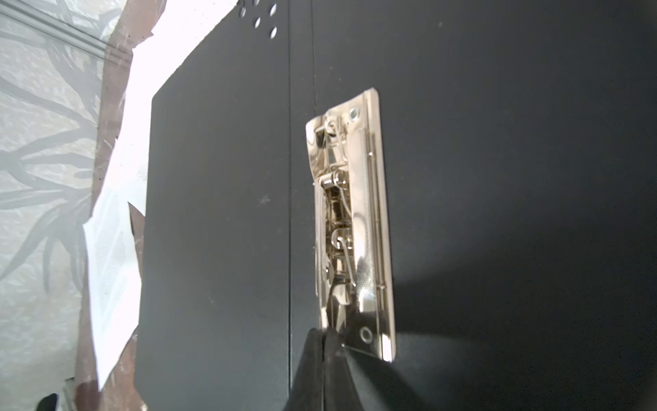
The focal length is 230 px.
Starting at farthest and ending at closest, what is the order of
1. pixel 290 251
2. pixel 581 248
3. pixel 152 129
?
pixel 152 129 > pixel 290 251 > pixel 581 248

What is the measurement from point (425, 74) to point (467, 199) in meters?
0.04

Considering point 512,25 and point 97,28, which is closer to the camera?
point 512,25

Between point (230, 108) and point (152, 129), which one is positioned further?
point (152, 129)

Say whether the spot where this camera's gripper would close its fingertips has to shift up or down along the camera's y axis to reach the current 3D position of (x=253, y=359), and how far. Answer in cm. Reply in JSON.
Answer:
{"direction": "down", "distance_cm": 3.0}

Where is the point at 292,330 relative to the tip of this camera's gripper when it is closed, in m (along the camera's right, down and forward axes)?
(-0.013, 0.007, 0.022)

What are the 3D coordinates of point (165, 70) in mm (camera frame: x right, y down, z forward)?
(-178, -149, 268)

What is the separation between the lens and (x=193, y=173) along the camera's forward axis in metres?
0.20

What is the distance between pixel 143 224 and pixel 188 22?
8.35 inches

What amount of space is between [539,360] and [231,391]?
0.504 feet

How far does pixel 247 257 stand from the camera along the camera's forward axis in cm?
14.3

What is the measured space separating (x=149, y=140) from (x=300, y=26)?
0.25 m

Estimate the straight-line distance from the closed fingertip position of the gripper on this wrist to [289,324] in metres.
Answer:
0.03

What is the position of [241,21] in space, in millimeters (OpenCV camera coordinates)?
(-57, -126, 169)

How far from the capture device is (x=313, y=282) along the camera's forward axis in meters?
0.11

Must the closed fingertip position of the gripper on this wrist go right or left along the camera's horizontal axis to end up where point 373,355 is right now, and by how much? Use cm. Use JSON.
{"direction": "right", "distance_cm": 2.2}

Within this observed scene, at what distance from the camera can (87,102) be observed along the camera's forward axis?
561mm

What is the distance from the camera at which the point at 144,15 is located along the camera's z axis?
350 millimetres

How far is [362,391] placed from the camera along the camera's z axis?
0.299 ft

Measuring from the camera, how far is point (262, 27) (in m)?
0.15

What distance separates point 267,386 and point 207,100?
0.20 metres

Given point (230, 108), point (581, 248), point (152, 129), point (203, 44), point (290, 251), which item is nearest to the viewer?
point (581, 248)

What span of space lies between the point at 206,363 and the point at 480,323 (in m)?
0.17

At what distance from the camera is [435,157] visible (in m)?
0.08

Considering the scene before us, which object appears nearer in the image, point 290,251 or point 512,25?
point 512,25

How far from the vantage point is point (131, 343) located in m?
0.27

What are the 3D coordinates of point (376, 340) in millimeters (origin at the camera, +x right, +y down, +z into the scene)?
(22, 48, 89)
